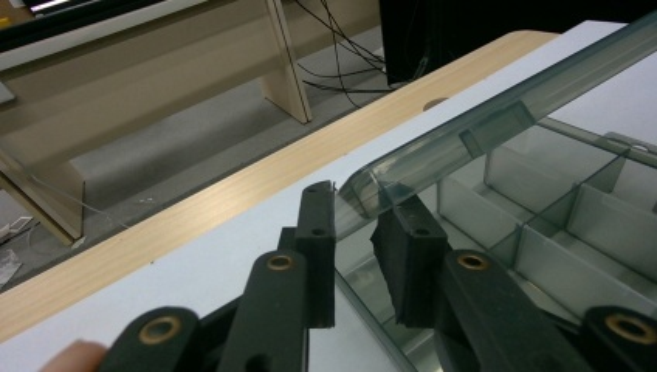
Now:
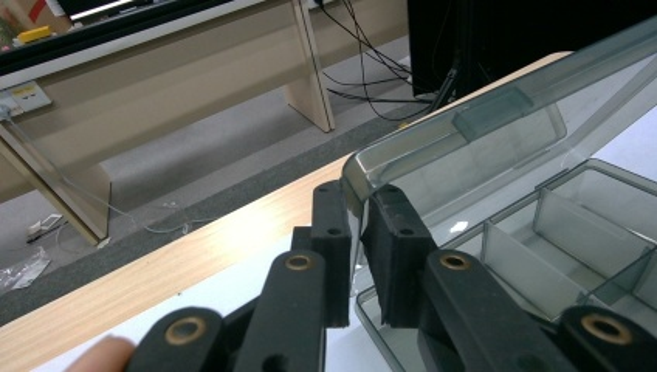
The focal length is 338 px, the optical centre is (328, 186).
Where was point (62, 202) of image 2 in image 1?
[32, 202]
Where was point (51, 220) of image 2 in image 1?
[21, 223]
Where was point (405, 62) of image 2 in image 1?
[379, 53]
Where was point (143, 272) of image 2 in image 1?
[116, 248]
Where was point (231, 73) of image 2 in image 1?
[205, 65]
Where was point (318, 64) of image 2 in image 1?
[293, 55]
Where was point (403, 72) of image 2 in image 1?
[379, 62]
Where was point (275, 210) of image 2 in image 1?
[247, 184]
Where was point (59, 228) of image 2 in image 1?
[30, 230]
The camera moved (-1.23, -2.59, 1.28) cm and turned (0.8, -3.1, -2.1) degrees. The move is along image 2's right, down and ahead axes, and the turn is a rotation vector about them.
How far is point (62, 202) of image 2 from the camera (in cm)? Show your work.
Match in image 1: (32, 202)
Lens distortion: small
Corrected for the turn = (32, 202) rotated by (-0.8, 3.1, 2.1) degrees = (62, 196)
Disparity in y = 196 − 202 = -6 px, too small to triangulate
Estimated depth ≈ 134.3 cm
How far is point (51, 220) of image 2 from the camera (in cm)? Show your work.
Match in image 1: (21, 223)
Lens distortion: small
Corrected for the turn = (21, 223) rotated by (-0.8, 3.1, 2.1) degrees = (51, 216)
Disparity in y = 216 − 220 = -4 px, too small to triangulate
Estimated depth ≈ 169.7 cm
